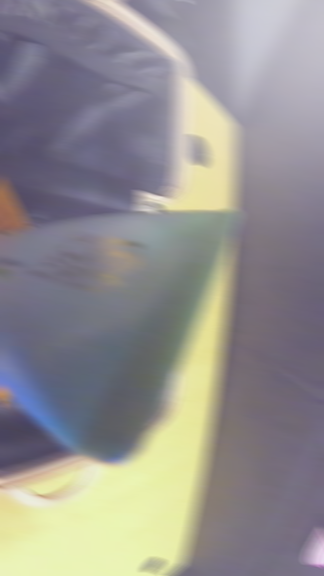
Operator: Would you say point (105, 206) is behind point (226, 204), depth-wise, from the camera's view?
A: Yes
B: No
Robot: B
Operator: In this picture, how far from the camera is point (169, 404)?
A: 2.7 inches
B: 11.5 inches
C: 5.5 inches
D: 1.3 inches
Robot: B
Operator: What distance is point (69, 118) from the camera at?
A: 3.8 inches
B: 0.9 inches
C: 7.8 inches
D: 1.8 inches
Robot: C
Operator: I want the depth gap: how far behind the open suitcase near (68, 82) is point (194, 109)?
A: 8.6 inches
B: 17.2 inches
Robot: A
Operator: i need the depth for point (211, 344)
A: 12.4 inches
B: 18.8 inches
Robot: B
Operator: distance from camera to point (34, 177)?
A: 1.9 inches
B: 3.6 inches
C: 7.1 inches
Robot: C
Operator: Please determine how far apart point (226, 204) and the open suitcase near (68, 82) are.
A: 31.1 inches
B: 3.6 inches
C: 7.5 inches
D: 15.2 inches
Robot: D
